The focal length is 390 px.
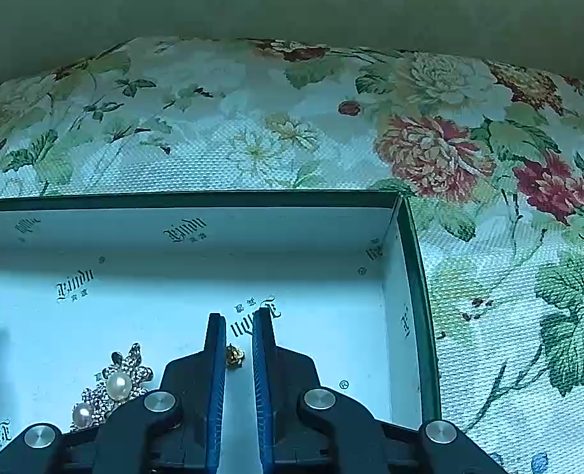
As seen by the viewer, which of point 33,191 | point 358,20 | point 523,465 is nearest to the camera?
point 523,465

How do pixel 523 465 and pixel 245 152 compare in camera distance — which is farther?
pixel 245 152

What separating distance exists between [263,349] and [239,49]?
21.8cm

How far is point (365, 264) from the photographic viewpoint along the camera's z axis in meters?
0.15

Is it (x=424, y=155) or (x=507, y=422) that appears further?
(x=424, y=155)

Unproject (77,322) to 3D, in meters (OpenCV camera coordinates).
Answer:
(-0.083, 0.034, 0.134)

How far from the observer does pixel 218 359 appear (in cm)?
9.9

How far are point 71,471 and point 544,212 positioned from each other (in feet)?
0.75

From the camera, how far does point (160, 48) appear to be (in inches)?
9.66

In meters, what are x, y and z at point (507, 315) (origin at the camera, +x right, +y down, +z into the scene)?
(0.089, 0.032, 0.139)

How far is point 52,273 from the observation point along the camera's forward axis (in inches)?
5.70

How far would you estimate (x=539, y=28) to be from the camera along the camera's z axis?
296mm

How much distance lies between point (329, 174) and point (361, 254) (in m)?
0.06

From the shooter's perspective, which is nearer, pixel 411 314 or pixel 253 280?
pixel 411 314

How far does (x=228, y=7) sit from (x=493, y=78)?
0.23 meters

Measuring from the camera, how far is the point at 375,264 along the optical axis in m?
0.15

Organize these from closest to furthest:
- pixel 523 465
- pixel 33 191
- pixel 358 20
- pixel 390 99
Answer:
pixel 523 465 → pixel 33 191 → pixel 390 99 → pixel 358 20

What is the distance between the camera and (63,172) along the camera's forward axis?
0.18 metres

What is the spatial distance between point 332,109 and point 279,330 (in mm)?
139

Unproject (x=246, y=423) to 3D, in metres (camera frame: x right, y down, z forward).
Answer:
(-0.013, 0.062, 0.118)

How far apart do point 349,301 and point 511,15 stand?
13.39 inches

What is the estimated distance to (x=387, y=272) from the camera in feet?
0.46

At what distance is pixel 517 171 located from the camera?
0.665ft
